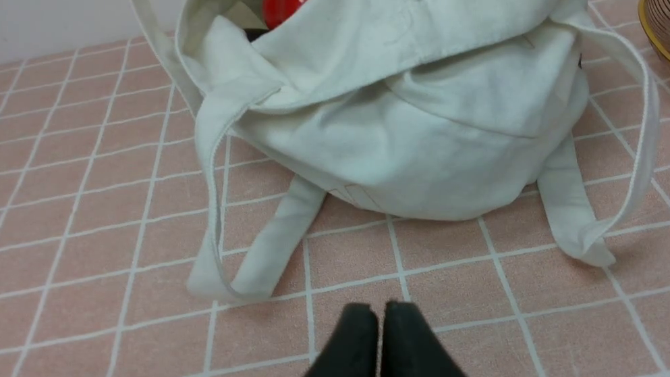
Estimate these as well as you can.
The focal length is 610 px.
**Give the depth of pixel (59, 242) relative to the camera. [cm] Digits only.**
36

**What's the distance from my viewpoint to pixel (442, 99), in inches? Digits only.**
10

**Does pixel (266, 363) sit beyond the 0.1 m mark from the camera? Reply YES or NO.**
YES

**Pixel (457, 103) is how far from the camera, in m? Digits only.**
0.24

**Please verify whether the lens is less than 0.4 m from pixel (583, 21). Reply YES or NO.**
YES

